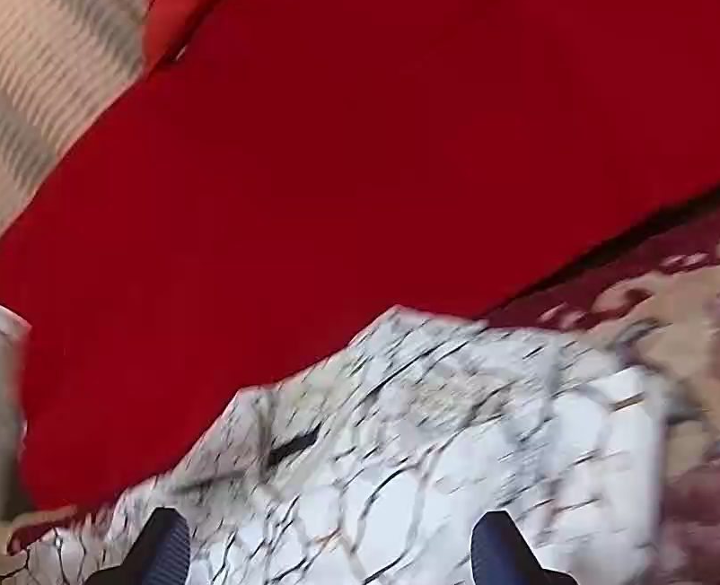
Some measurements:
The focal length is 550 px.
Between the surface at (541, 301) and the surface at (465, 53), what's the distance?
a: 9.0 in b: 14.2 in

a

Is the surface at (230, 564) nearer than 5 in to the camera or not?
a: No b: Yes

a

Determine the distance from the surface at (374, 512) to the surface at (534, 527).
a: 7.1 in b: 10.4 in c: 3.2 in d: 4.8 in

c

